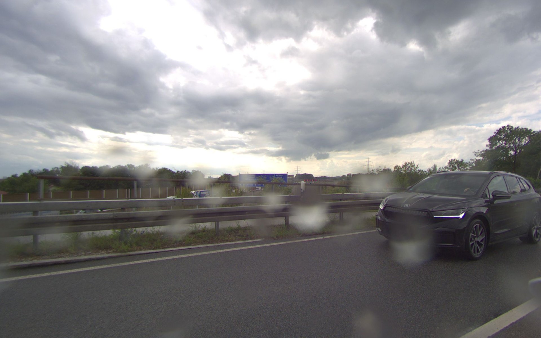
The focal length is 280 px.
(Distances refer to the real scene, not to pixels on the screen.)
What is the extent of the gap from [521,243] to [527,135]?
6058cm

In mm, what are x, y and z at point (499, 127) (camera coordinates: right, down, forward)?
(46726, -8657, 57088)

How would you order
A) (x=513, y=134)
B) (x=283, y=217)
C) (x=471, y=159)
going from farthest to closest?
(x=471, y=159), (x=513, y=134), (x=283, y=217)

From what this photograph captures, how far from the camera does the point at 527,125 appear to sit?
168 ft

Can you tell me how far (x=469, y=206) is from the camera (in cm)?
564

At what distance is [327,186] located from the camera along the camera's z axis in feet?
46.4

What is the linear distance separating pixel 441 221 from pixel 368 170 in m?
58.2

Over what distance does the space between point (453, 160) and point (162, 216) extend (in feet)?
221

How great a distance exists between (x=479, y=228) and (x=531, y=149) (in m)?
71.1

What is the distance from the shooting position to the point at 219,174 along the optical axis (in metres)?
11.8

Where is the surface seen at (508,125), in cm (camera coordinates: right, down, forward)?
(4646, -862, 5471)

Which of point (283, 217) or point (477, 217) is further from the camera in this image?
point (283, 217)

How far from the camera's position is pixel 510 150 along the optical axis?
59208 mm

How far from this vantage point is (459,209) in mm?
5643

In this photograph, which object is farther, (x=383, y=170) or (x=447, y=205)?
(x=383, y=170)

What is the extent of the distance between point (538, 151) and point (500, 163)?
5741 mm

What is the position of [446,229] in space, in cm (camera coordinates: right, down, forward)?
(363, 118, 581)

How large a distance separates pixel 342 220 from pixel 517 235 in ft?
14.1

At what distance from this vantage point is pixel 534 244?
6.02 meters

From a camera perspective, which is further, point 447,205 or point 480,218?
point 447,205

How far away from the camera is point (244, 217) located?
22.1ft

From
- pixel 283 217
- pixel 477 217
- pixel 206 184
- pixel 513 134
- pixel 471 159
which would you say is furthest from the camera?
pixel 471 159

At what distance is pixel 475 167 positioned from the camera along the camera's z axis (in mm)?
57794
